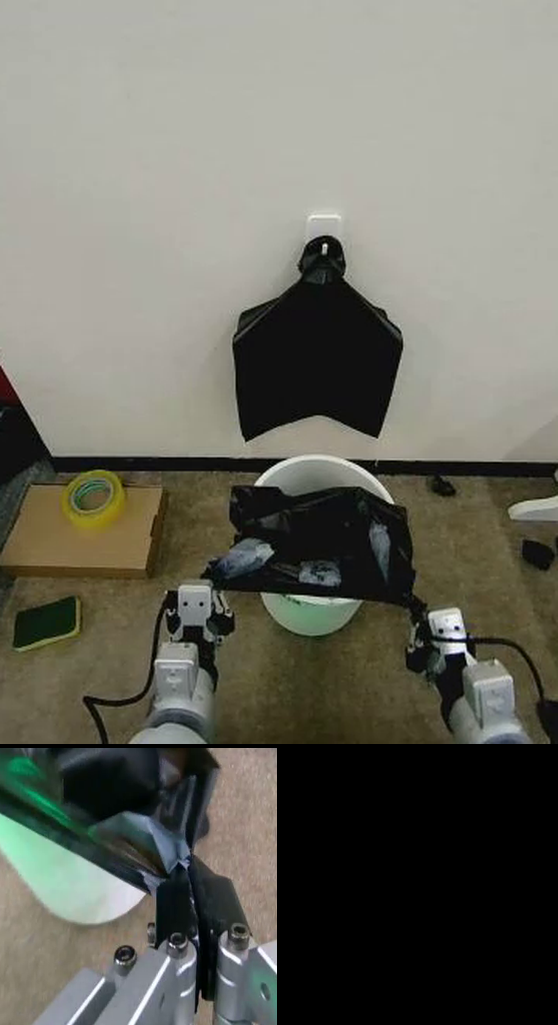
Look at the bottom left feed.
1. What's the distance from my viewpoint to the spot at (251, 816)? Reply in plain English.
Looks like 42.4 cm.
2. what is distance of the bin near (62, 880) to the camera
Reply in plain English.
Close to 27.4 cm.
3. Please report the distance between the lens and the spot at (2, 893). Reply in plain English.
It's about 38.2 cm away.
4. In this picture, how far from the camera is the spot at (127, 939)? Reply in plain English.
Close to 35.3 cm.
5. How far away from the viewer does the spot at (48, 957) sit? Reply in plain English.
34.9 cm or so.
